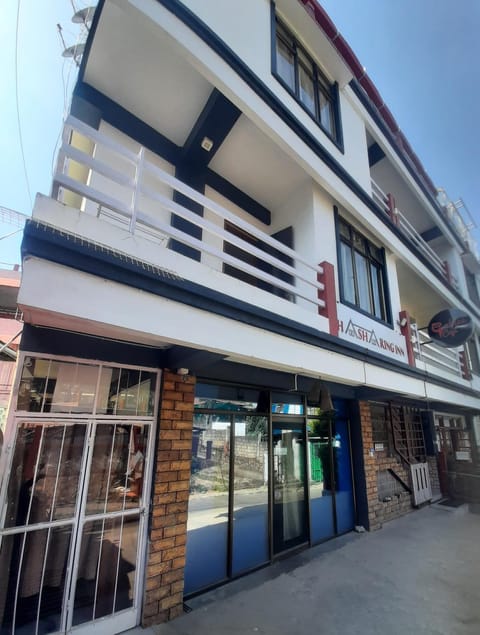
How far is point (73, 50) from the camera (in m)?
4.051
